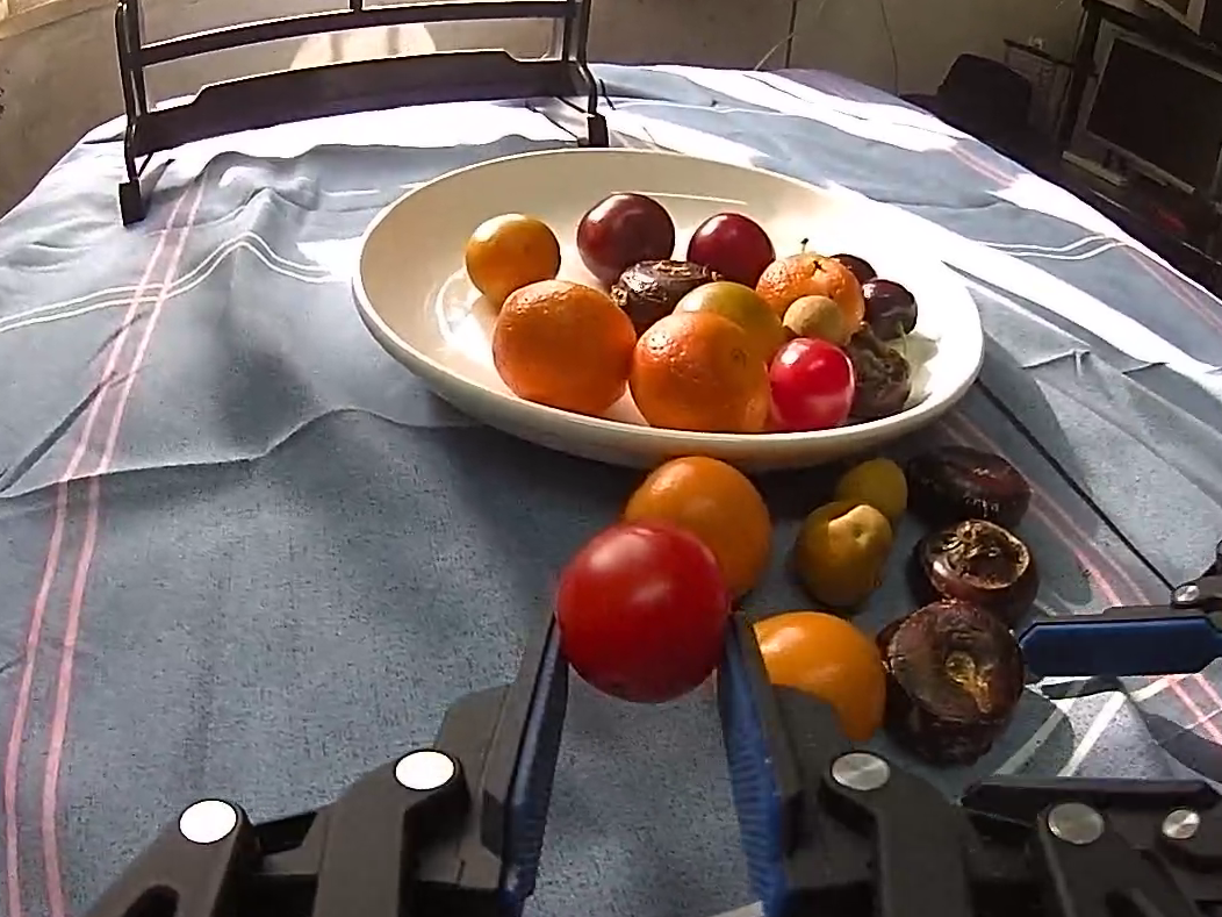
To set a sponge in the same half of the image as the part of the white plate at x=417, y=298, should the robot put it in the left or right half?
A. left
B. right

A. left

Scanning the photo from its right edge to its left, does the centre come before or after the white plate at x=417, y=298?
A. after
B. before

B. before

